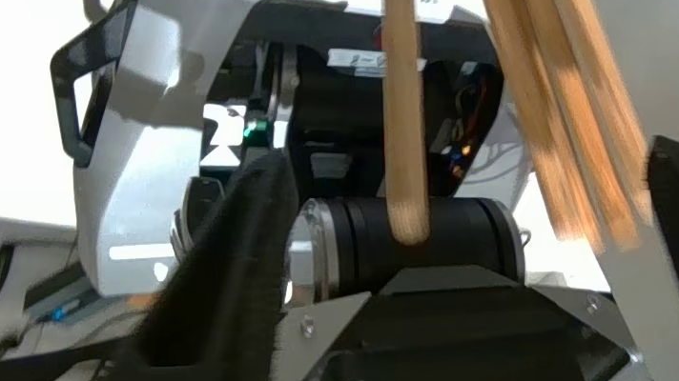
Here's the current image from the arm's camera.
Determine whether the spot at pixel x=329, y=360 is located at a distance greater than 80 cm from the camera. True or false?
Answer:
false
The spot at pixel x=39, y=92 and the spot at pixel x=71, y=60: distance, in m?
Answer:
0.328 m
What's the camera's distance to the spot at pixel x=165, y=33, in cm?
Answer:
55.9 cm
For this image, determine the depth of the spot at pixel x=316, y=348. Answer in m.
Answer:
0.388 m
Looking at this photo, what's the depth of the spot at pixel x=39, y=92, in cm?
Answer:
88.7 cm
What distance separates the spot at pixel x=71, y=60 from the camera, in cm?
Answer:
59.8 cm
